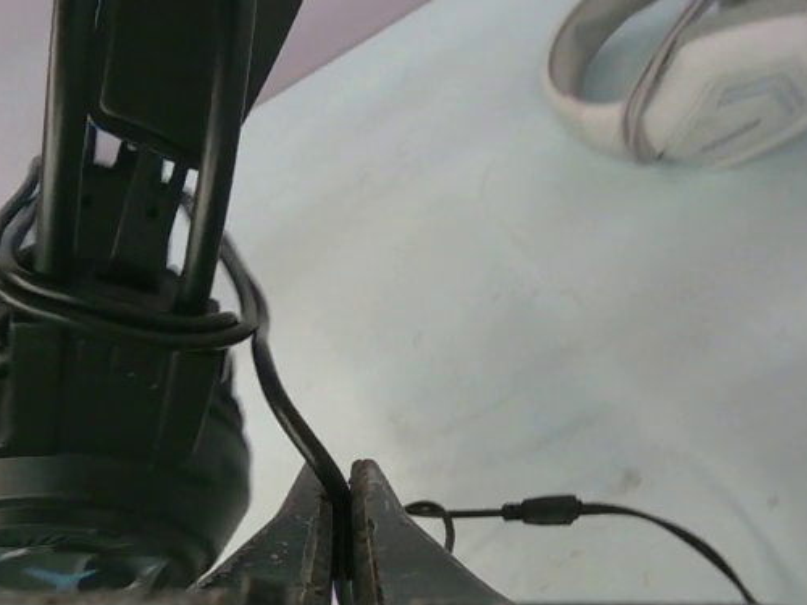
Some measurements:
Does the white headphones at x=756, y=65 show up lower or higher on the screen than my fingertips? higher
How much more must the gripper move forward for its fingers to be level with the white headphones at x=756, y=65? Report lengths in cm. around 31.0 centimeters
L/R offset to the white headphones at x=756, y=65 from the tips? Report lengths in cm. 23.4 centimeters right
